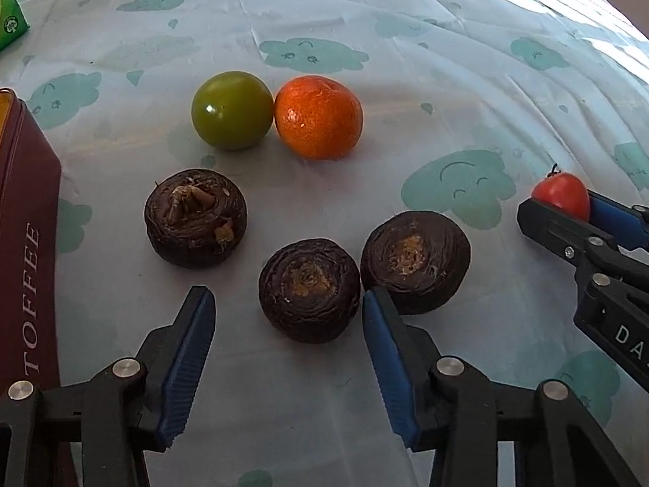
Someone named the side of the green tomato at (234, 103) that the red tomato at (561, 190) is on and got it right. Which side did they name, left or right? right
If a robot mixed up left and right and fetched what it thought was the left one of the red tomato at (561, 190) and the dark wrinkled fruit at (311, 279) in this image, which would it bring, the red tomato at (561, 190) or the dark wrinkled fruit at (311, 279)? the red tomato
If y increases upward from the bottom of the image, is the y of the dark wrinkled fruit at (311, 279) minus the y of the red tomato at (561, 190) negative or positive? negative
